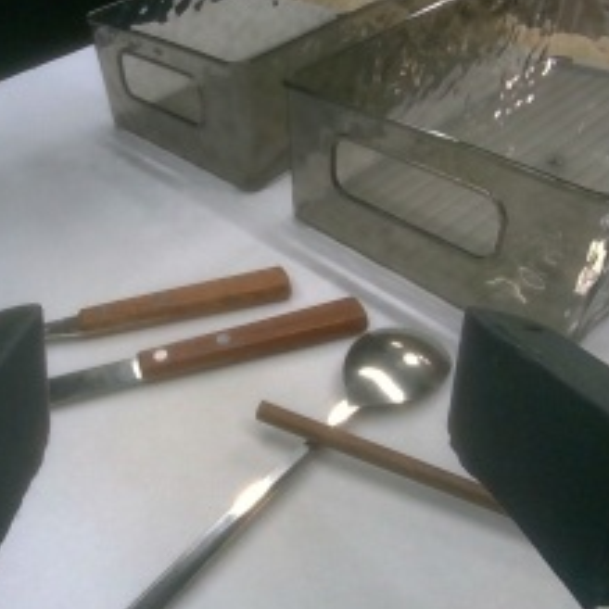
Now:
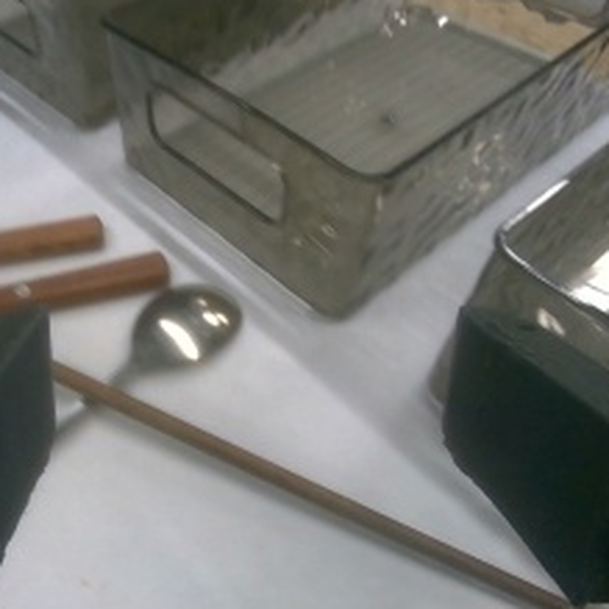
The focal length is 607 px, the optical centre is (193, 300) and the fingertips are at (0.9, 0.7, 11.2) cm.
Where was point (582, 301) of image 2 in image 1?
out of view
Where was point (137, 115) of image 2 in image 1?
[315, 168]
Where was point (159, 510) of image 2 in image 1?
[408, 556]
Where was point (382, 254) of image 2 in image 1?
out of view
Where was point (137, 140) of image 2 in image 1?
[311, 193]
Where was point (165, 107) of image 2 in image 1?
[346, 157]
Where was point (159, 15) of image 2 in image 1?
[334, 73]
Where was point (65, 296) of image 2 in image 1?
[266, 342]
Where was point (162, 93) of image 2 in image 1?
[347, 143]
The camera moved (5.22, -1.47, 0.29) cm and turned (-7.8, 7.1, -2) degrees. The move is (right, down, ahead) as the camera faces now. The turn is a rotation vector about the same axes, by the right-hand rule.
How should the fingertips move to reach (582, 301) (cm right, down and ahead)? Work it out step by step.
In image 1: out of view, so can't triangulate
Depth ~ 15.8 cm
Right of the camera = (x - centre x) * depth / focal length = (582 - 193) * 15.8 / 607 = 10.1 cm
Down from the camera = (y - centre y) * depth / focal length = (301 - 300) * 15.8 / 607 = 0.0 cm
Offset = (right, down, depth) - fingertips = (10.1, 0.0, 15.8) - (0.9, 0.7, 11.2) = (9.2, -0.7, 4.6) cm
Would closing now pinch that exact spot? no
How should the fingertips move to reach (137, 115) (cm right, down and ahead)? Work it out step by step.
In image 1: (315, 168)
Lens distortion: small
Corrected for the turn = (315, 168) rotated by (7.8, -7.1, 2) degrees = (247, 85)
Disparity in x = 247 - 137 = 110 px
Pixels from centre = 247 - 193 = 54 px
Depth = (focal length * move right - pixels from centre * move ahead) / disparity = (607 * 5.22 - 54 * 0.29) / 110 = (3168.54 - 15.66) / 110 = 3152.88 / 110 = 28.7 cm
Right of the camera = (x - centre x) * depth / focal length = (137 - 193) * 28.7 / 607 = -2.6 cm
Down from the camera = (y - centre y) * depth / focal length = (115 - 300) * 28.7 / 607 = -8.7 cm
Offset = (right, down, depth) - fingertips = (-2.6, -8.7, 28.7) - (0.9, 0.7, 11.2) = (-3.5, -9.4, 17.5) cm
Would closing now pinch that exact spot? no
